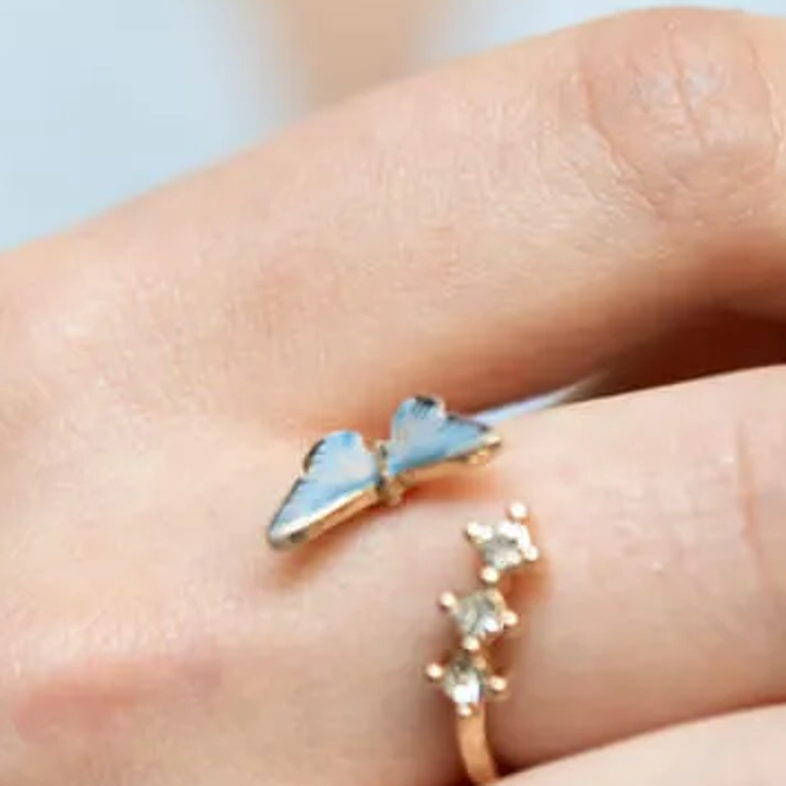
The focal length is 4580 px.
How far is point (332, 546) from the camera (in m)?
0.256
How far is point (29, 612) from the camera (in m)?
0.264
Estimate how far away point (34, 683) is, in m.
0.260
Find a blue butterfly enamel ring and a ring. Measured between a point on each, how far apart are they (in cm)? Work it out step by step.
Blue butterfly enamel ring: pixel (376, 466), depth: about 25.5 cm
Ring: pixel (482, 634), depth: about 25.2 cm
Difference in the image plane: about 1.1 cm
Depth difference = 25.5 - 25.2 = 0.3 cm
Straight-line distance = sqrt(difference in the image plane^2 + depth difference^2) = sqrt(1.1^2 + 0.3^2) = 1.1 cm
